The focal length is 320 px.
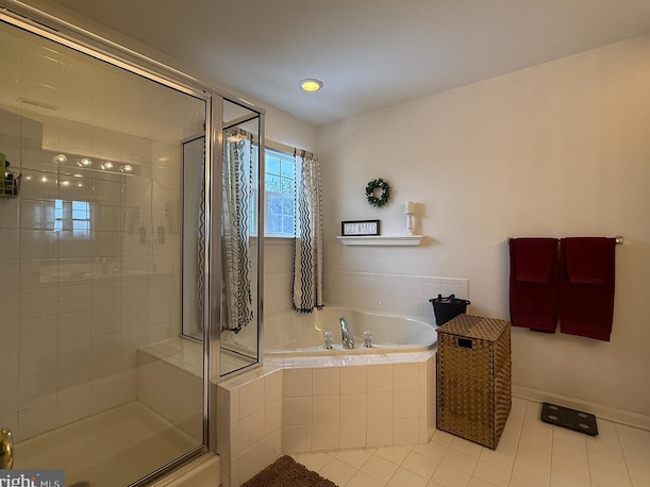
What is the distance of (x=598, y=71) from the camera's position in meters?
2.14

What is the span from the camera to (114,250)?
201 centimetres

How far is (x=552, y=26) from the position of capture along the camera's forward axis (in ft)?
6.22

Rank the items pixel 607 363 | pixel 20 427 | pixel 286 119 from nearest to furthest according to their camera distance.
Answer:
pixel 20 427
pixel 607 363
pixel 286 119

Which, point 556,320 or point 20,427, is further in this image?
point 556,320

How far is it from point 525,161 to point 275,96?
2.09m

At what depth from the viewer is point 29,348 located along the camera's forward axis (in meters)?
1.71

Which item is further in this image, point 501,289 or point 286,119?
point 286,119

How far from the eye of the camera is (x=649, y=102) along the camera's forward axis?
2.01m

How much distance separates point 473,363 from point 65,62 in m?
2.87

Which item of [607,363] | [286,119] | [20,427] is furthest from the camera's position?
[286,119]

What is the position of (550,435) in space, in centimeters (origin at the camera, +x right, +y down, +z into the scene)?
(139, 118, 197)

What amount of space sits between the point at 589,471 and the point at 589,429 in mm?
439

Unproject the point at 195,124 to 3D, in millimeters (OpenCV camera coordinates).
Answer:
(-797, -728, 1934)

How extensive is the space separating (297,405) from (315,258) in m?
1.57

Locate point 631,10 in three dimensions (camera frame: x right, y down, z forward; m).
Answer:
(1.70, -1.30, 1.77)

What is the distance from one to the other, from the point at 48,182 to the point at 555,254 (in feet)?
10.6

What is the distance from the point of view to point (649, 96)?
2.01 m

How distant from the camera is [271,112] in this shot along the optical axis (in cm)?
297

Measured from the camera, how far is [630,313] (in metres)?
2.07

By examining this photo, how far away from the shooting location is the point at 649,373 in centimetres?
203

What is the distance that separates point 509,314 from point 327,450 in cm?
166

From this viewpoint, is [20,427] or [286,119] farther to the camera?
[286,119]
